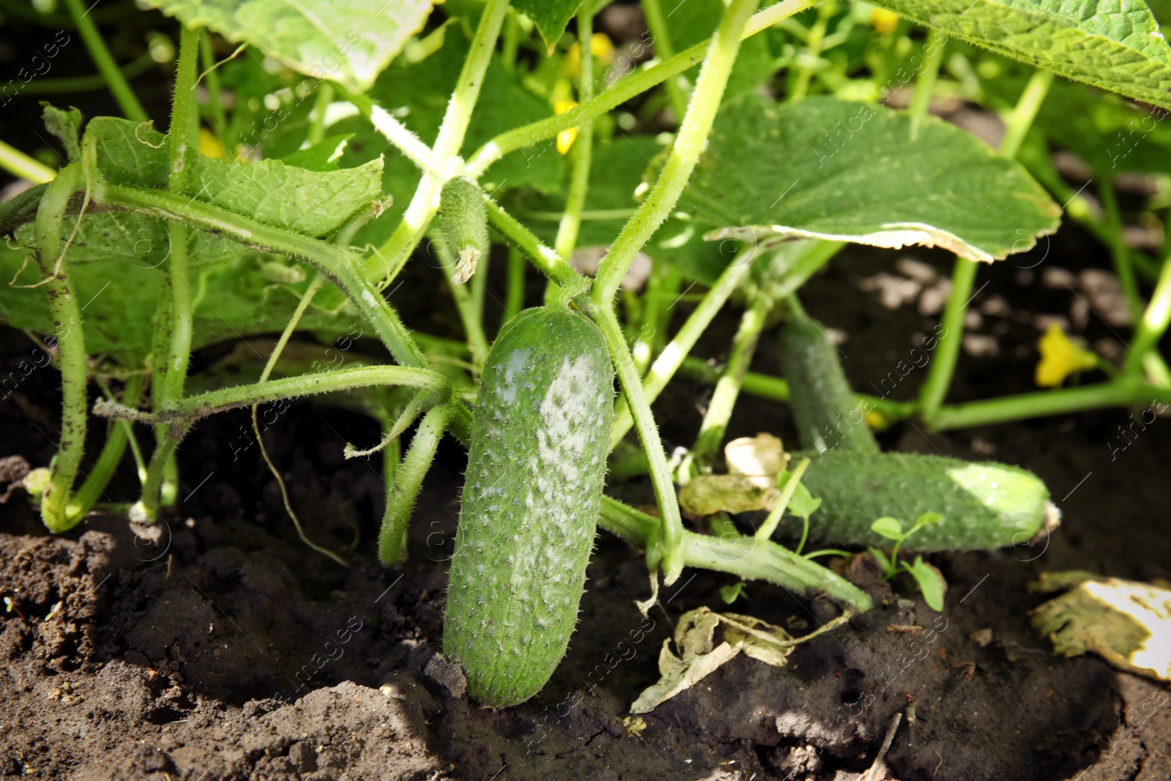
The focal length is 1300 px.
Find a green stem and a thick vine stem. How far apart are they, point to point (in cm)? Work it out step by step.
Green stem: at (178, 230), depth ≈ 33.8 cm
Thick vine stem: at (66, 345), depth ≈ 33.8 cm
Offset in the image plane ≈ 4.2 cm
Depth offset = 33.8 - 33.8 = 0.0 cm
Total distance = √(offset in the image plane² + depth offset²) = √(4.2² + 0.0²) = 4.2 cm
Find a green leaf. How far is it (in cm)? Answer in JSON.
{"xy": [864, 179], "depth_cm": 42.9}
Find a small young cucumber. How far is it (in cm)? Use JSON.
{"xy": [528, 503], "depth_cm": 31.7}
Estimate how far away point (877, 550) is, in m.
0.407
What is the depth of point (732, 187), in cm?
43.5
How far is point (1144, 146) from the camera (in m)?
0.583
